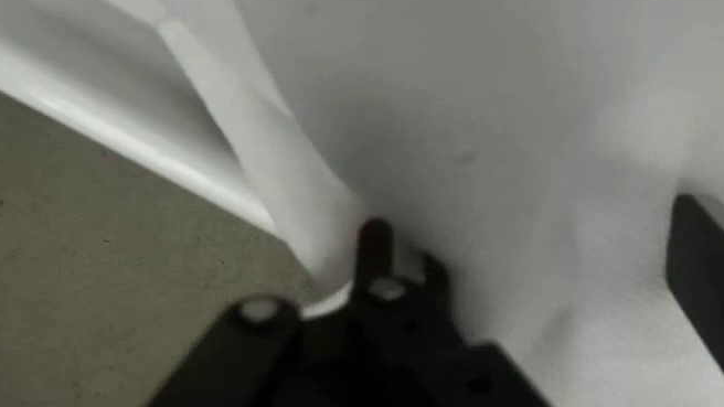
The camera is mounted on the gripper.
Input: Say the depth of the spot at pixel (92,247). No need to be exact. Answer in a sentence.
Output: The camera is separated from the spot at pixel (92,247) by 41 inches.
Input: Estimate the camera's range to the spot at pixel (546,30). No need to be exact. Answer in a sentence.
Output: Along the camera's viewing axis, the spot at pixel (546,30) is 6 inches out.
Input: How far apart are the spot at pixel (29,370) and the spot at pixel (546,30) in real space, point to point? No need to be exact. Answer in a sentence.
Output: The spot at pixel (29,370) and the spot at pixel (546,30) are 44 inches apart.
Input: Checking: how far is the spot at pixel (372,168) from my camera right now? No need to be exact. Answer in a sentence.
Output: From the viewpoint of this photo, the spot at pixel (372,168) is 6 inches away.
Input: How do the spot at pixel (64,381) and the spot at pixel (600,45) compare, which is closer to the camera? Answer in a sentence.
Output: Looking at the spot at pixel (64,381) and the spot at pixel (600,45), what sits nearer the lens is the spot at pixel (600,45).
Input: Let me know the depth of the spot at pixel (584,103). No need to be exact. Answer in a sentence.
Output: The range from the camera to the spot at pixel (584,103) is 6 inches.
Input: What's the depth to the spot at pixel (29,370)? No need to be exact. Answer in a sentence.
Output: In camera coordinates, the spot at pixel (29,370) has a depth of 44 inches.
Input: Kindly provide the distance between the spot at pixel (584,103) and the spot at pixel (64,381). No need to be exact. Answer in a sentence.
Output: The actual distance between the spot at pixel (584,103) and the spot at pixel (64,381) is close to 43 inches.
